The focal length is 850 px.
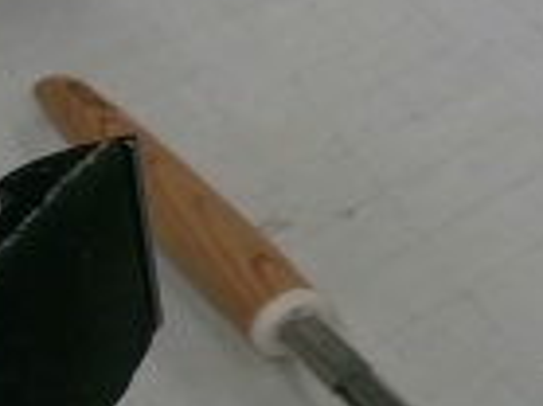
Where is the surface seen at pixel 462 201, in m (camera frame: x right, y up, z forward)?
(0.052, 0.000, 0.229)

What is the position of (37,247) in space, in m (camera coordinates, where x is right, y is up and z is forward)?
(-0.019, -0.004, 0.077)

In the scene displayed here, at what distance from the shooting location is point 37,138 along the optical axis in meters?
0.275

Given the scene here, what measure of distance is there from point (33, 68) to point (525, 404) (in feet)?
0.637

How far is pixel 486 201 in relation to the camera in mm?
228

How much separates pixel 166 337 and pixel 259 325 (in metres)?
0.037

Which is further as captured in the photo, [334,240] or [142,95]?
[142,95]

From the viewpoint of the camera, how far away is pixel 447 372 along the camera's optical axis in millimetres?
199

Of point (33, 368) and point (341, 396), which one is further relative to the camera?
point (341, 396)

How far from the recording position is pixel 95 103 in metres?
0.257

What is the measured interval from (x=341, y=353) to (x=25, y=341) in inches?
4.70

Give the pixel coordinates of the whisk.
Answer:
(166, 201)

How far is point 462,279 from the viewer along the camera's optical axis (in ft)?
0.701

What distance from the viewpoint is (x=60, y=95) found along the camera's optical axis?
0.263 meters

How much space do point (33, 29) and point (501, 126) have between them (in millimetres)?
167

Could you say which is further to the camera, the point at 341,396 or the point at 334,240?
the point at 334,240

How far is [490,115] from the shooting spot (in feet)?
0.813

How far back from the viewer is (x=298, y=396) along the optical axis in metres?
0.203
